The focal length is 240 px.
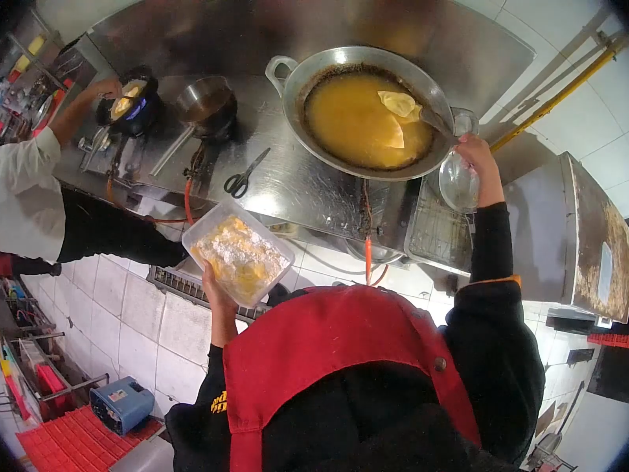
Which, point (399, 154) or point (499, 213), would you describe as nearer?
point (499, 213)

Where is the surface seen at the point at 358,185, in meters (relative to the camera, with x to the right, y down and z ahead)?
(0.136, -0.155, 0.730)

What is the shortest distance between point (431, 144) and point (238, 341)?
2.094 feet

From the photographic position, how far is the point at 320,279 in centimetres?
134.1

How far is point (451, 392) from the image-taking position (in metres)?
0.148

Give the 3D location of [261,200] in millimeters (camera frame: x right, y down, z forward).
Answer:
(-169, -112, 753)

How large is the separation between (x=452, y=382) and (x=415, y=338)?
0.057 metres

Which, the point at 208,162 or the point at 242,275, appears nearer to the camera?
the point at 242,275

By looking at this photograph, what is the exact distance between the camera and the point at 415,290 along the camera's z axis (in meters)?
1.353

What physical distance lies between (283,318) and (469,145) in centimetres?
43.4

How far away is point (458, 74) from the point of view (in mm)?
708

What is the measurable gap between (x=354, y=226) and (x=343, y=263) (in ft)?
2.252

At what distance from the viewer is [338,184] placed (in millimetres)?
744

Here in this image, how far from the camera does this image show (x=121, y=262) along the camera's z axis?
1344 millimetres

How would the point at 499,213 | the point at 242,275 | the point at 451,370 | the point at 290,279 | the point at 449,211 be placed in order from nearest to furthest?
the point at 451,370
the point at 499,213
the point at 242,275
the point at 449,211
the point at 290,279

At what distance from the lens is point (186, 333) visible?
1.260 meters

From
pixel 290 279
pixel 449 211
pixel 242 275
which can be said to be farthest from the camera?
pixel 290 279

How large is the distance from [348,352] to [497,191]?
372 millimetres

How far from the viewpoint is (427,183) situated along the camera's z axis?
736 millimetres

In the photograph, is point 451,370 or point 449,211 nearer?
point 451,370

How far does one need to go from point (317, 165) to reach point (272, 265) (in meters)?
0.371

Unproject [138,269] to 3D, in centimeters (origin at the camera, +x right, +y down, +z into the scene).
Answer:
(-121.7, 23.0, 134.6)

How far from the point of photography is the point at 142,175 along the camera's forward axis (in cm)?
79.6
